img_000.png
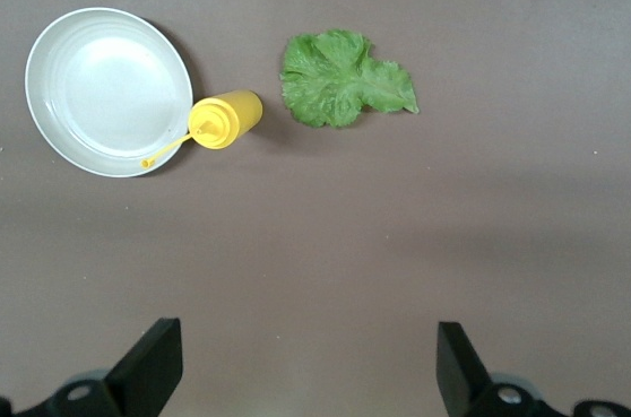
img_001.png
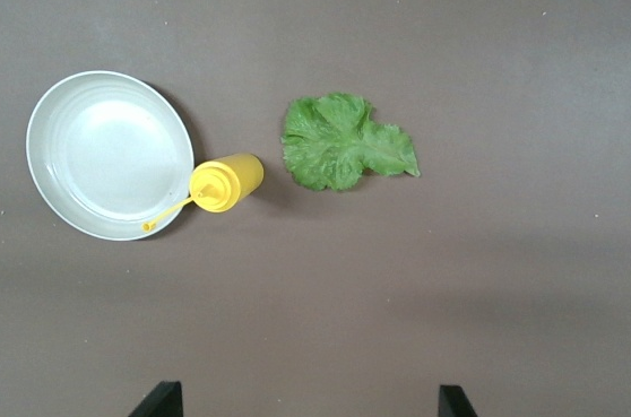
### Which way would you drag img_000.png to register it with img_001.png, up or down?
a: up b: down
b

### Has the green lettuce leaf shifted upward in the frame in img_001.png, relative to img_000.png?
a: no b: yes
a

